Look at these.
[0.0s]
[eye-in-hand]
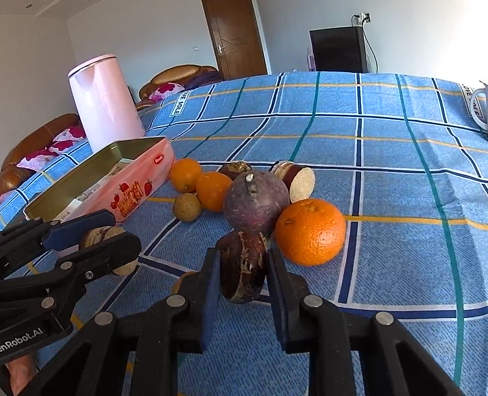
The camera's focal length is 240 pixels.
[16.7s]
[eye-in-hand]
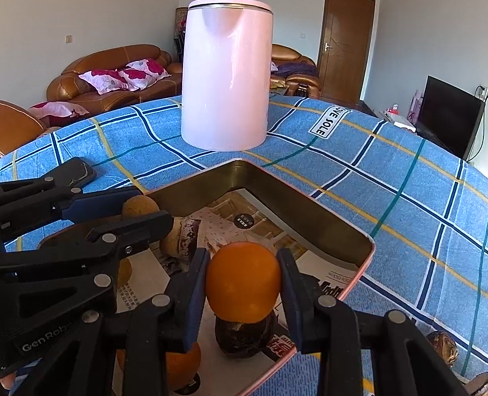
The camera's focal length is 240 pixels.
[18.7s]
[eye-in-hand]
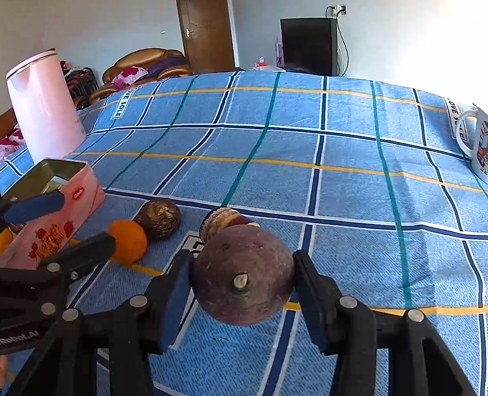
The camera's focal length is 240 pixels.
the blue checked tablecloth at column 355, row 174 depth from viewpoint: 0.232 metres
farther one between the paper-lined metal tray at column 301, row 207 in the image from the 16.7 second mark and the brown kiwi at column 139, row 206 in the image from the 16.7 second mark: the paper-lined metal tray
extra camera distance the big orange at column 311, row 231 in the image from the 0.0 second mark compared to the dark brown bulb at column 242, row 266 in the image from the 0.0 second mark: 0.031 metres
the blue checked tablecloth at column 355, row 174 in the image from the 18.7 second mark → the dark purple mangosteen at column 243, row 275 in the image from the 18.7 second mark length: 0.192 metres
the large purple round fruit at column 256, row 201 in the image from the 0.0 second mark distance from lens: 0.161 metres
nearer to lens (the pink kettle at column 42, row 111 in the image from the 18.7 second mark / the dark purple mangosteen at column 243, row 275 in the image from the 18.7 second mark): the dark purple mangosteen
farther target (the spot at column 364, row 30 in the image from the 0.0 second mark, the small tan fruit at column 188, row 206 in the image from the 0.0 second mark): the spot at column 364, row 30 in the image from the 0.0 second mark
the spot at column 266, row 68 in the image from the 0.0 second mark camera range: 4.088 metres
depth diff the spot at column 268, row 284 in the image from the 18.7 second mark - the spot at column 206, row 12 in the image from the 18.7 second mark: -3.137 metres
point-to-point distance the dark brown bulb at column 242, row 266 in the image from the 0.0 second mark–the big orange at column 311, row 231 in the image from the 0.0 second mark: 0.052 metres
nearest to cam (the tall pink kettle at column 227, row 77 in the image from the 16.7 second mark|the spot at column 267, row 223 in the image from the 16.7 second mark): the spot at column 267, row 223 in the image from the 16.7 second mark
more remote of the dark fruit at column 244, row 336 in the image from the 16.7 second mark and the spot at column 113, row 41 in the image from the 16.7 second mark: the spot at column 113, row 41 in the image from the 16.7 second mark
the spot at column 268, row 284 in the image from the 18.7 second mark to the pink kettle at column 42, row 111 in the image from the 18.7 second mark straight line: 0.476 metres
